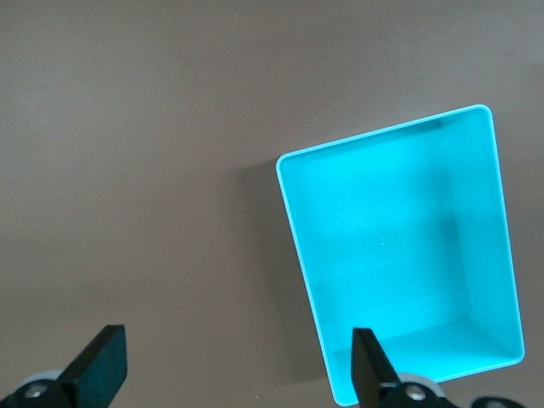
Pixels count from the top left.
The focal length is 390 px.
Input: Please report the distance between the lens and the bin at (400, 254).
Output: About 21.4 inches
Input: Please report the distance between the lens and pixel (452, 251).
Output: About 21.5 inches
Input: Please report the distance between the lens and pixel (178, 141).
Output: About 19.8 inches
Input: Please report the distance between the lens and pixel (19, 254).
Output: About 20.6 inches
Input: Please report the distance between the lens and pixel (123, 321).
Output: About 21.6 inches
Input: Please report the distance between the lens and pixel (349, 182).
Output: About 20.5 inches
